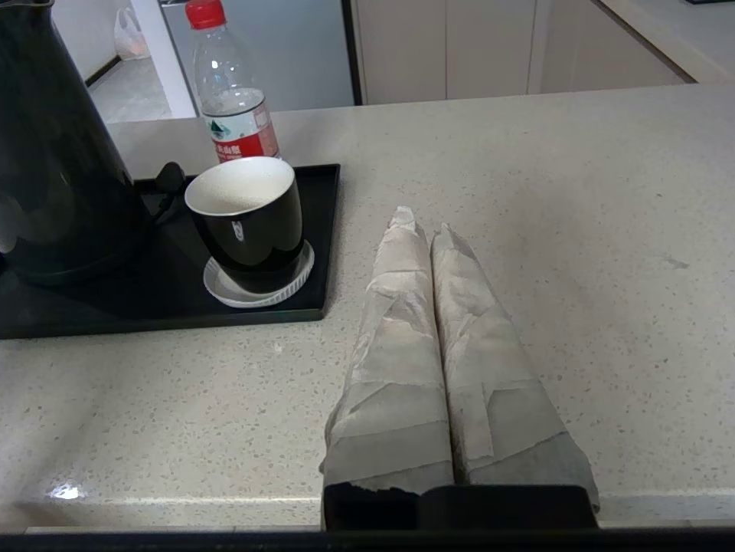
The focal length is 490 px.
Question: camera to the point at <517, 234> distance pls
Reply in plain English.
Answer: It's about 47.3cm away.

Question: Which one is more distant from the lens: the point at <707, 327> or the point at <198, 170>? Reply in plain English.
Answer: The farther one is the point at <198, 170>.

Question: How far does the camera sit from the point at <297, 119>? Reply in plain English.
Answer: It's roughly 72.3cm from the lens.

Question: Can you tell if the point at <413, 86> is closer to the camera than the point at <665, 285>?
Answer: No

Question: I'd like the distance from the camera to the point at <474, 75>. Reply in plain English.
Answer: 187.2cm.

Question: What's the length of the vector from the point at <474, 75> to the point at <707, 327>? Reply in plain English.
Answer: Close to 170.8cm.

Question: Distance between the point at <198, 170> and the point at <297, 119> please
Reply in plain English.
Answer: Close to 17.0cm.

